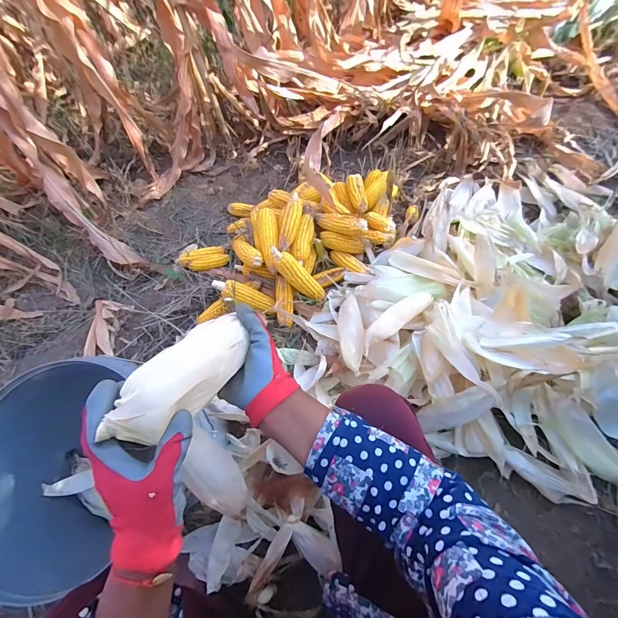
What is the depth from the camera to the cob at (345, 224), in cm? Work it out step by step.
Opposite edges: (315, 217), (368, 229)
Physical size across the line of sight ~ 15.9 cm
Size in pixels = sqrt((368 - 315)**2 + (229 - 217)**2) = 54 px
Focal length ~ 320 px
Distance from the camera = focal length * physical size / size in pixels = 320 * 15.9 / 54 = 94.2 cm
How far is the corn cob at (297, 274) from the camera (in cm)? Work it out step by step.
Opposite edges: (270, 249), (321, 300)
Physical size across the line of sight ~ 19.6 cm
Size in pixels = sqrt((321 - 270)**2 + (300 - 249)**2) = 72 px
Distance from the camera = focal length * physical size / size in pixels = 320 * 19.6 / 72 = 87.1 cm
